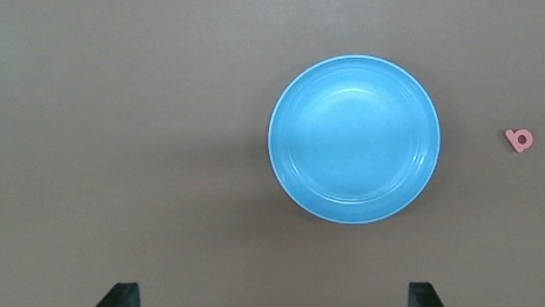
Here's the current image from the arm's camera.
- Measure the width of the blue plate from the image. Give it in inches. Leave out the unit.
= 7.8
